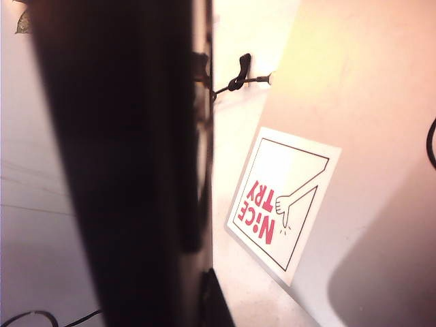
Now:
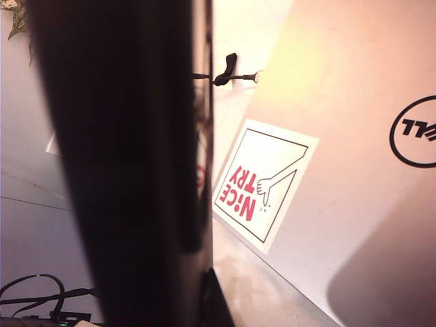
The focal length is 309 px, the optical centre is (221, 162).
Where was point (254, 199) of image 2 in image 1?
[273, 219]
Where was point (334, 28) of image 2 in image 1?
[351, 15]
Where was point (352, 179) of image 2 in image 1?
[383, 199]
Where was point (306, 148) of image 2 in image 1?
[327, 160]
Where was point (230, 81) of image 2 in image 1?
[245, 84]
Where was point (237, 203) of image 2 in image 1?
[255, 223]
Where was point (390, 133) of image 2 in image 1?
[426, 140]
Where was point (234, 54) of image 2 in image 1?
[248, 55]
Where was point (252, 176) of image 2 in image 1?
[270, 192]
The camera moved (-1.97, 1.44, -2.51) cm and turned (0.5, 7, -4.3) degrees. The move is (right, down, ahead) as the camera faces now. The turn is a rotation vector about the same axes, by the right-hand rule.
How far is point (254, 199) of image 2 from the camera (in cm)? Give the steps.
In image 1: (273, 219)
Lens distortion: small
Corrected for the turn = (273, 219) rotated by (-0.5, -7, 4.3) degrees = (230, 223)
Disparity in x = 230 - 254 = -24 px
Pixels from centre = 230 - 221 = 9 px
Depth = (focal length * move right - pixels from centre * move ahead) / disparity = (309 * (-1.97) - 9 * (-2.51)) / (-24) = (-608.73 - (-22.59)) / (-24) = -586.14 / (-24) = 24.4 cm
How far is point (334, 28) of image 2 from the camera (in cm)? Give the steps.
In image 1: (351, 15)
Lens distortion: small
Corrected for the turn = (351, 15) rotated by (-0.5, -7, 4.3) degrees = (318, 33)
Disparity in x = 318 - 334 = -16 px
Pixels from centre = 318 - 221 = 97 px
Depth = (focal length * move right - pixels from centre * move ahead) / disparity = (309 * (-1.97) - 97 * (-2.51)) / (-16) = (-608.73 - (-243.47)) / (-16) = -365.26 / (-16) = 22.8 cm
